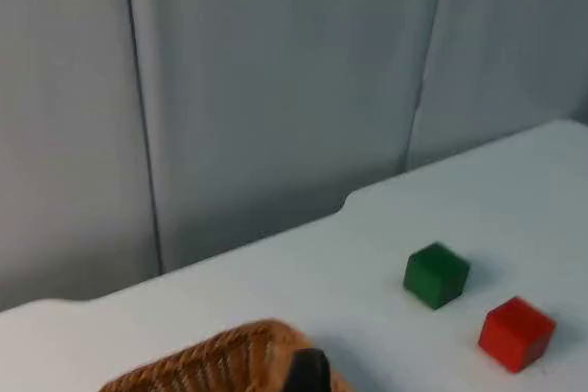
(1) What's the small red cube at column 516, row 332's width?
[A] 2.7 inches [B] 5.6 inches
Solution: [A]
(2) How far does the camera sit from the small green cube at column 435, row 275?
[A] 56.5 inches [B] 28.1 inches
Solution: [B]
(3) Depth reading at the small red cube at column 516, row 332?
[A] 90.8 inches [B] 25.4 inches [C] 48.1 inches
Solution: [B]
